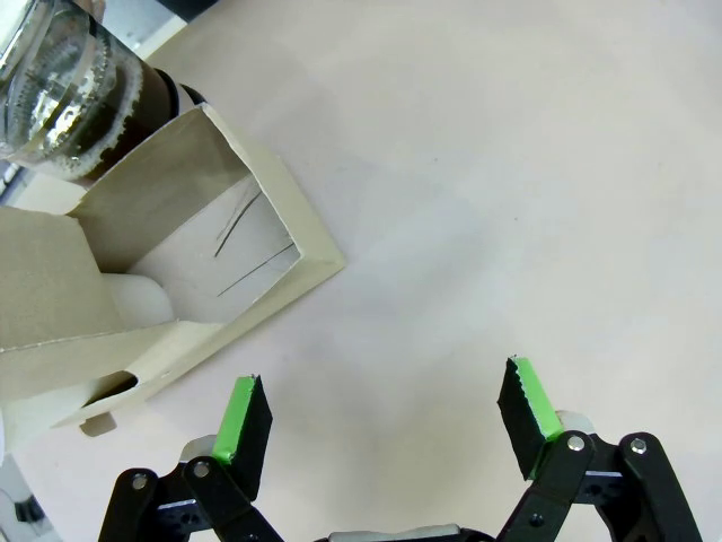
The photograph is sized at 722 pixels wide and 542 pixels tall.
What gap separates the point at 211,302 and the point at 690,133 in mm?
356

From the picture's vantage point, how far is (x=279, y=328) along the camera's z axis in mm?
245

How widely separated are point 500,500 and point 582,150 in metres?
0.23

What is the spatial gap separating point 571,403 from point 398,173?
175 millimetres

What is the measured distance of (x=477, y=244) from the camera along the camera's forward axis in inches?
9.09

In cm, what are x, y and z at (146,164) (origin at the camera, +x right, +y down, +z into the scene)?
(-10.6, -5.6, 17.8)

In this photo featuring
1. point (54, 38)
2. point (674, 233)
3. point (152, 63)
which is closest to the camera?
point (54, 38)

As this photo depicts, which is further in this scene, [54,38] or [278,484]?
[278,484]

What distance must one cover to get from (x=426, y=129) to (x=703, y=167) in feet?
0.67

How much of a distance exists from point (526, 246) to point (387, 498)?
17.5cm

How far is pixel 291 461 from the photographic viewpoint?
23.9cm

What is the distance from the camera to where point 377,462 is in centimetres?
23.2

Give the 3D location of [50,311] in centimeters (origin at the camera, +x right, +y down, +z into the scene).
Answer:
(-10.9, 1.2, 11.4)

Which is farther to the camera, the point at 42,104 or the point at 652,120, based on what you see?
the point at 652,120

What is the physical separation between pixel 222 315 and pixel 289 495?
0.12m

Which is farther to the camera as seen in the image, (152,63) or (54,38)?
(152,63)

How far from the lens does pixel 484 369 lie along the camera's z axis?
0.23 m

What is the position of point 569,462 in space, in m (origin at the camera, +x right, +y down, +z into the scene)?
(0.047, 0.042, 0.078)

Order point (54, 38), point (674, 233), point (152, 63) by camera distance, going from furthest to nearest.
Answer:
point (152, 63), point (674, 233), point (54, 38)

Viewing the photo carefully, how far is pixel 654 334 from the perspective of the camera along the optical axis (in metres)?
0.21

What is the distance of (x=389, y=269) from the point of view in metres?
0.24

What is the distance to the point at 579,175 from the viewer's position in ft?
0.73

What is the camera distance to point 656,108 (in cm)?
21.7
